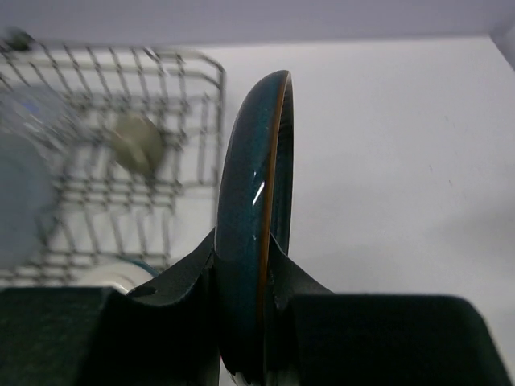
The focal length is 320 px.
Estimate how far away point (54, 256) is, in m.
0.380
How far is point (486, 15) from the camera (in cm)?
62.7
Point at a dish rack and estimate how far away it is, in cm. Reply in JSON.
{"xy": [115, 216], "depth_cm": 41.2}
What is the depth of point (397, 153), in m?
0.514
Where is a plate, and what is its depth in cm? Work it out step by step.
Location: (27, 192)
Endpoints: (28, 140), (28, 259)
Span in the image = 259 - 140 = 119 px
Physical span ≈ 13.8 cm
Distance = focal length · physical span / span in the image = 320 · 13.8 / 119 = 37.1 cm
